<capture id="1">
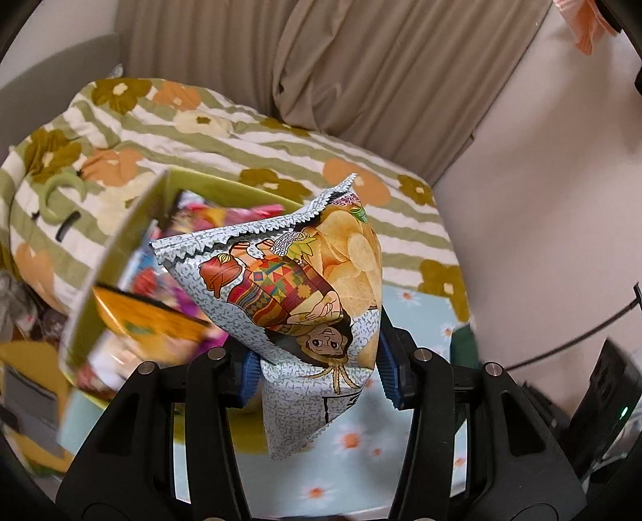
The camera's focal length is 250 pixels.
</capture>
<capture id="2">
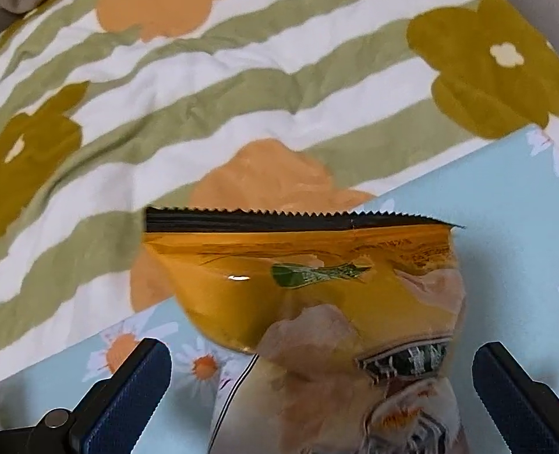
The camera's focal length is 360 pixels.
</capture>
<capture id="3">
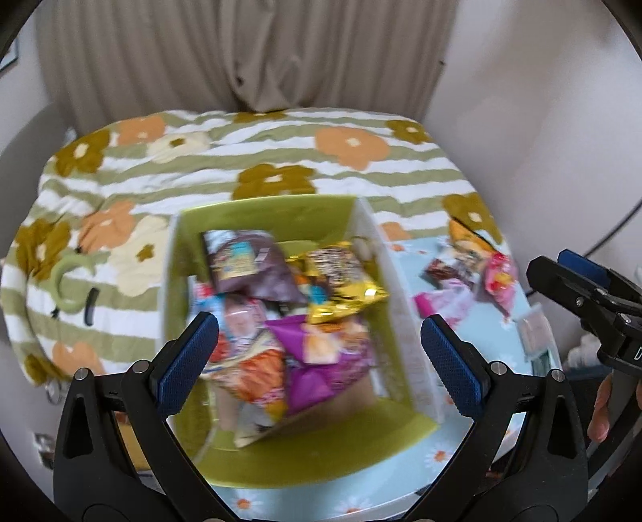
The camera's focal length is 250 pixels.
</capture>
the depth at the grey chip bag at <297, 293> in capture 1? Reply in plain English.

Approximately 74mm.

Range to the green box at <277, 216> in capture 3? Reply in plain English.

Roughly 330mm.

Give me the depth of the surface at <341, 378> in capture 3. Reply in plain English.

212mm or so.

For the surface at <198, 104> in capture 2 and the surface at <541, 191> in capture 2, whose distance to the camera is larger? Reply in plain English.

The surface at <198, 104> in capture 2 is farther.

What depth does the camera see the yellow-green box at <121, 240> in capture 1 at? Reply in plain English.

It's roughly 217mm from the lens.

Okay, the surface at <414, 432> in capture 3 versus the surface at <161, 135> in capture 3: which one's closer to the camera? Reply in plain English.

Looks like the surface at <414, 432> in capture 3.

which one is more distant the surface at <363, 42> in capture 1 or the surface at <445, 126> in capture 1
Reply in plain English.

The surface at <445, 126> in capture 1 is further.

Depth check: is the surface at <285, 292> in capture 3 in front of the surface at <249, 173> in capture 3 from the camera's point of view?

Yes

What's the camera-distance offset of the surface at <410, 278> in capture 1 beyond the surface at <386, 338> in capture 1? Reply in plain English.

Approximately 704mm.

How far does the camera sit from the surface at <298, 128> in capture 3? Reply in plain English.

Roughly 899mm from the viewpoint.

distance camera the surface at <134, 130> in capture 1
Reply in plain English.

705mm.

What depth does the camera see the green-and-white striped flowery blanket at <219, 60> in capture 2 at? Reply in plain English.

438mm or so.

